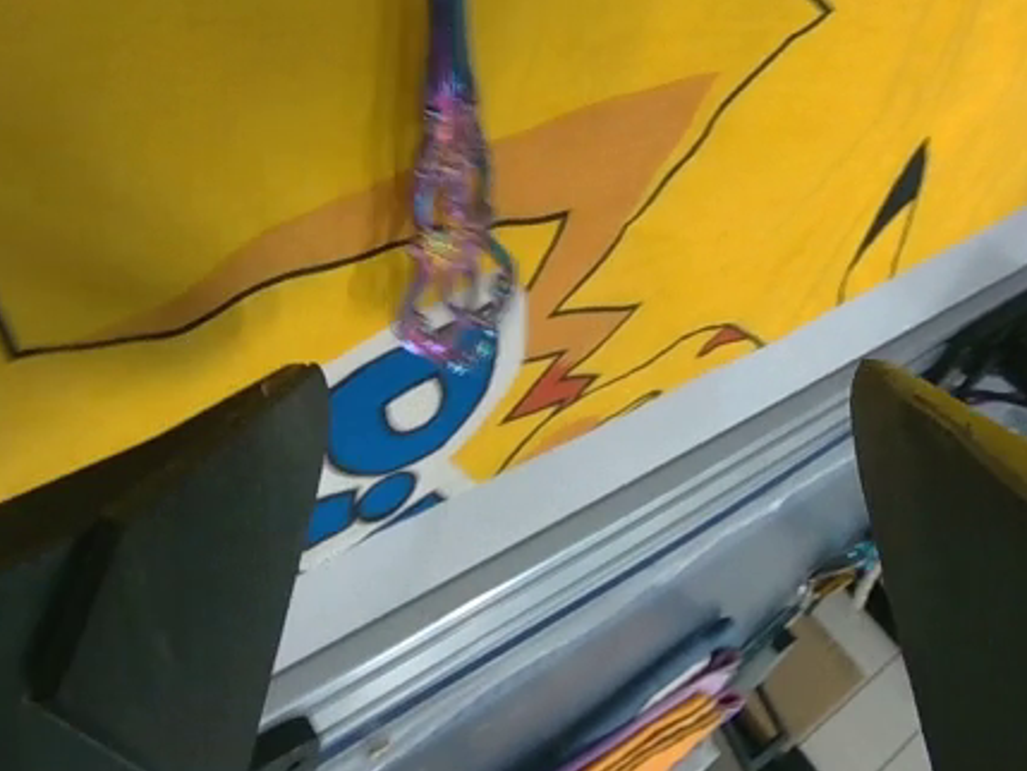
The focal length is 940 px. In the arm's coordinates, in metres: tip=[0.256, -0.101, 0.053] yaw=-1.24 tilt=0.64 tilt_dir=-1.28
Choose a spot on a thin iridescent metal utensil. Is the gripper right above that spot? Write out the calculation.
Thin iridescent metal utensil: at (444, 49)
Going straight down, the gripper lands at: (466, 246)
Gap right in the image ≈ 0.001 m
Gap up in the image ≈ 0.043 m
Image right, in the arm's axes = (cos(yaw), sin(yaw)) = (cos(-1.24), sin(-1.24)) = (0.325, -0.946)
Image up, in the arm's axes = (-sin(yaw), cos(yaw)) = (0.946, 0.325)
Move = gap right · image right + gap up · image up = 0.001 · (0.325, -0.946) + 0.043 · (0.946, 0.325) = (0.041, 0.013) m
Target = tip + move = (0.256, -0.101) + (0.041, 0.013) = (0.297, -0.088) m
Length of the move = √(0.041² + 0.013²) = 0.043 m
Lined up (within 0.02 m)? 0.043 ≥ 0.02, so no
